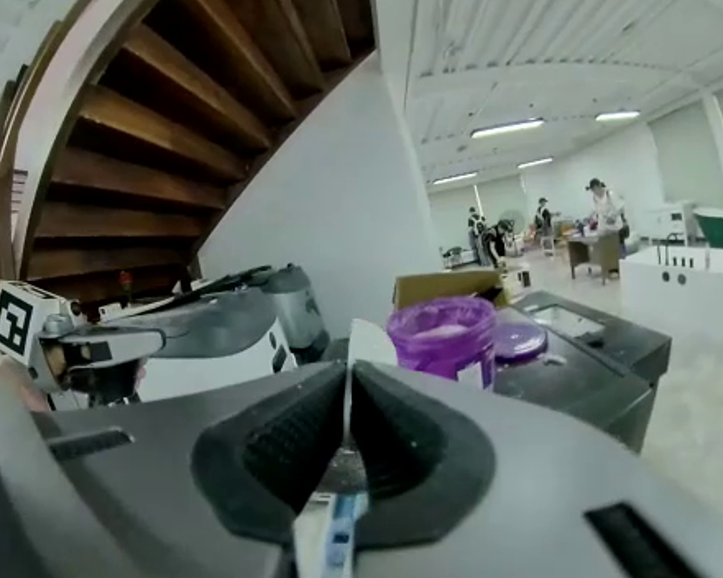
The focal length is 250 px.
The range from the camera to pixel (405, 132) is 1.62m.
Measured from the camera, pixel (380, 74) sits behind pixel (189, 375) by 0.90m.
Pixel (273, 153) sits 1.48m from the camera.
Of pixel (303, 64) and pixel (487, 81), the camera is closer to pixel (303, 64).
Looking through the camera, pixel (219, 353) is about 0.50m away.
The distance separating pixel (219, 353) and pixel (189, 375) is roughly 0.08m.
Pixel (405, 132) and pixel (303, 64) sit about 0.90m from each other.
